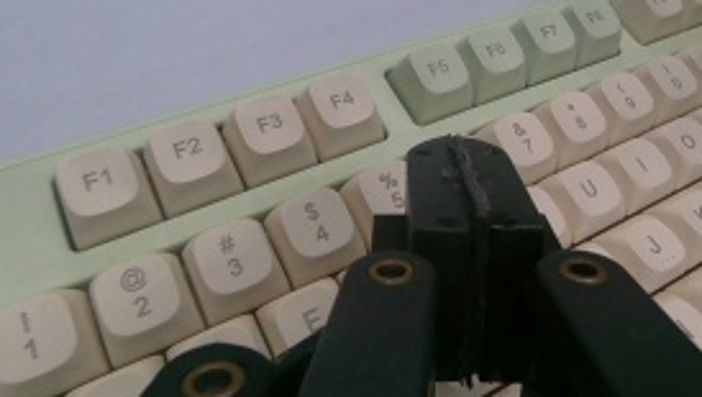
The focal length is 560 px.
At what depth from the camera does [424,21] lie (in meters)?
0.213

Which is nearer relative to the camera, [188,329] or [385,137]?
[188,329]

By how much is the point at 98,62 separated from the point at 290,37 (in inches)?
2.54

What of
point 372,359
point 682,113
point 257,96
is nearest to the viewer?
point 372,359

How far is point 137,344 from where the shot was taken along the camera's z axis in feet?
0.356

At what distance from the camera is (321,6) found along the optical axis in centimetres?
21.3

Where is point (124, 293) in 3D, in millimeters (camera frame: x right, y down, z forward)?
(-43, 18, 110)

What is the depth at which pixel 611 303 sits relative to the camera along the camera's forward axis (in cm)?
6.4

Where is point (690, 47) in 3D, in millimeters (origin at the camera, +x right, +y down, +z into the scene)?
(110, -49, 169)

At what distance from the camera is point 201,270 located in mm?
113

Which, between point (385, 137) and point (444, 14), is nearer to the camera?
point (385, 137)

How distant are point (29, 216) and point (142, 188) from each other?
2.5 cm

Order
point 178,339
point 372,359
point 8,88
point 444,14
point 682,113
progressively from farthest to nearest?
point 444,14 > point 8,88 > point 682,113 > point 178,339 > point 372,359

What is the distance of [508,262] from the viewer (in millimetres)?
74

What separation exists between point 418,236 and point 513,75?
92mm

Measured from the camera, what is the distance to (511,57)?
149 millimetres

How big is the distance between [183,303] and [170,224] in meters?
0.021

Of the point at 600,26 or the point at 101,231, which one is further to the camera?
the point at 600,26

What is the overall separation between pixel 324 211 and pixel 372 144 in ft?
0.090

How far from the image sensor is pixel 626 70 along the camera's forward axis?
0.533 feet

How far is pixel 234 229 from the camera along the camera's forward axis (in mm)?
118

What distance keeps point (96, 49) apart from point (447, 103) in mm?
123

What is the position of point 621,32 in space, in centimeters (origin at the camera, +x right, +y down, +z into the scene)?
(8.3, -5.1, 16.2)
